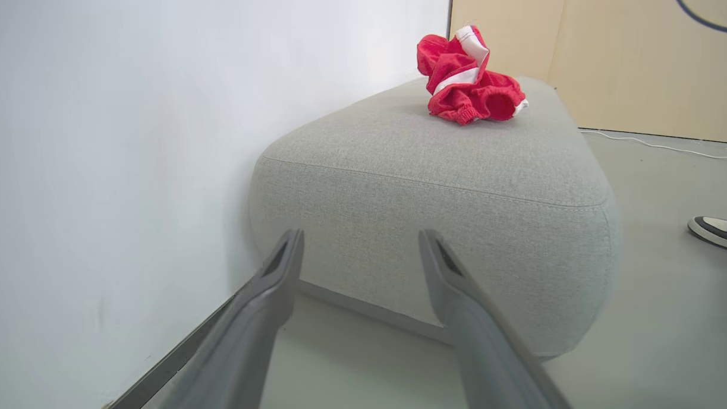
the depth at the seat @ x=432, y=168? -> 36.8 cm.
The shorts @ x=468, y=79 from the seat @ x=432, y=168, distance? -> 18.5 cm.
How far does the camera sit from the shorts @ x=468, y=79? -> 44.6 cm.
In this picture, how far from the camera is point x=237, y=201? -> 54.8 cm.
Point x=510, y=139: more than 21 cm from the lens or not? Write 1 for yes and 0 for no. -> 1
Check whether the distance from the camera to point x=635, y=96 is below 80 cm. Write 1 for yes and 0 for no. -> 0
